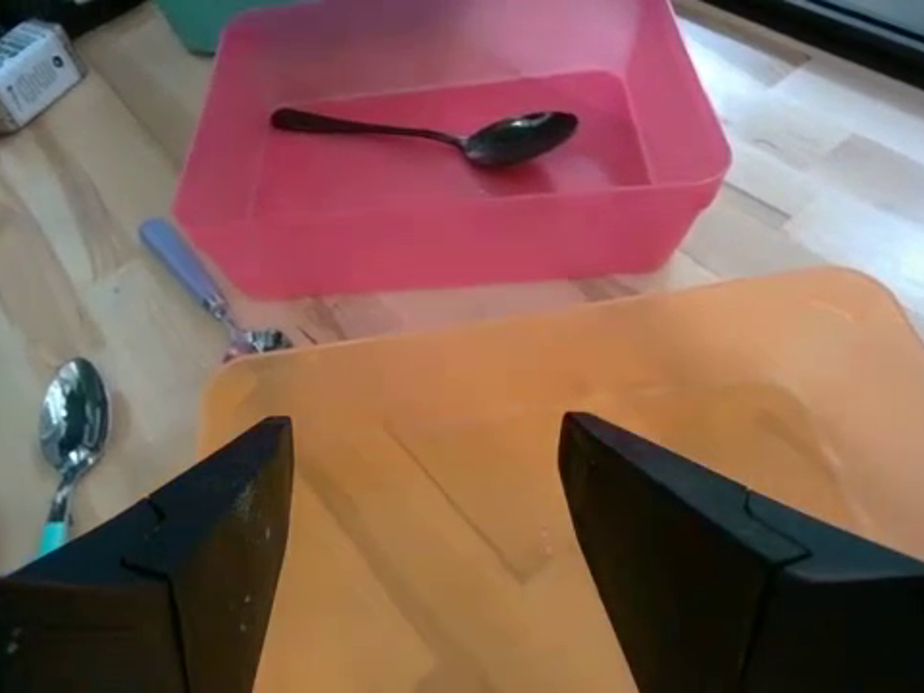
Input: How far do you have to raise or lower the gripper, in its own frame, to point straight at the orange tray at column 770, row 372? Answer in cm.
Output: down by 5.5
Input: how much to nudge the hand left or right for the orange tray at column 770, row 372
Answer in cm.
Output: right by 16.3
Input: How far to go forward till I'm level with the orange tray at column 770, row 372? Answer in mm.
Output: 161
